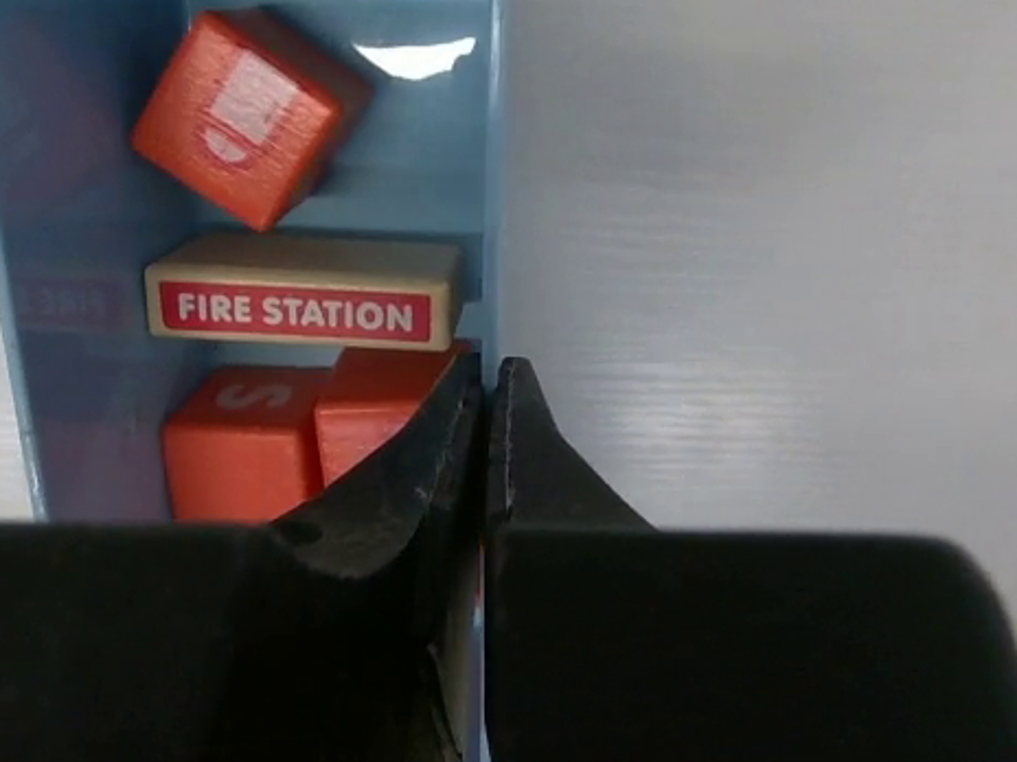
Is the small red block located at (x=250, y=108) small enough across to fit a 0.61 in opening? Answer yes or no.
no
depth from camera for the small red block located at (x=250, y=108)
~156 mm
